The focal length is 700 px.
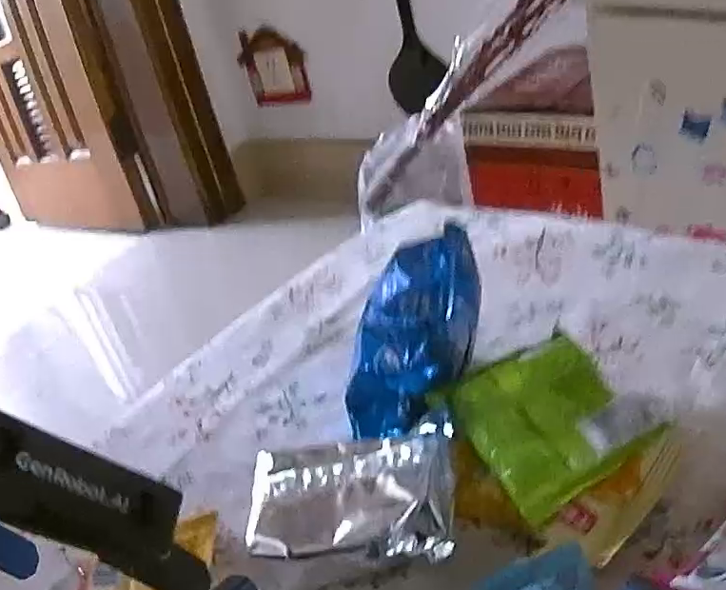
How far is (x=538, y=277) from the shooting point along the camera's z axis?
397 millimetres

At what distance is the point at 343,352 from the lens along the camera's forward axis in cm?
38.2

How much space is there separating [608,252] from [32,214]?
5.657ft

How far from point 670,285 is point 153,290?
39.12 inches

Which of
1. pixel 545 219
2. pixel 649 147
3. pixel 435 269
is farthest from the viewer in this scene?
pixel 545 219

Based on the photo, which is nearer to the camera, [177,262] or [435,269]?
[435,269]

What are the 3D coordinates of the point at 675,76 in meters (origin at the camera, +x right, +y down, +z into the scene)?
(0.166, -0.126, 0.353)

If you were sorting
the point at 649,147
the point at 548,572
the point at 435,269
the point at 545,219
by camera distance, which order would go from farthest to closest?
1. the point at 545,219
2. the point at 649,147
3. the point at 435,269
4. the point at 548,572

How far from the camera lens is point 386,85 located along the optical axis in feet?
3.630

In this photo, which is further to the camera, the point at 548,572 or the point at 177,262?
the point at 177,262

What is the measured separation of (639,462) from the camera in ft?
0.797

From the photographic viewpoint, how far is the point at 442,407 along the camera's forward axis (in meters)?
0.283

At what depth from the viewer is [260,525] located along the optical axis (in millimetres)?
253

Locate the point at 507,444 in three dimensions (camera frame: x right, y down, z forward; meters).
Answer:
(0.053, 0.055, 0.253)

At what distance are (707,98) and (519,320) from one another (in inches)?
6.40

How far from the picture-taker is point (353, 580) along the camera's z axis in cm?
24.7

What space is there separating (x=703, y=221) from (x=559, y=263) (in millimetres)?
91

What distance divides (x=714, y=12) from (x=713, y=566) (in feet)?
0.912

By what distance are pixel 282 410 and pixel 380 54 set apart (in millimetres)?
851

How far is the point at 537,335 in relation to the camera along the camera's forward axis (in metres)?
0.352

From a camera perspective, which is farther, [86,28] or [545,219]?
[86,28]

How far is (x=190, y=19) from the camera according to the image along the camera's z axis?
123.8 centimetres

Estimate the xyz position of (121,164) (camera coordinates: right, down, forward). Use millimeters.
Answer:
(-490, -277, 1377)
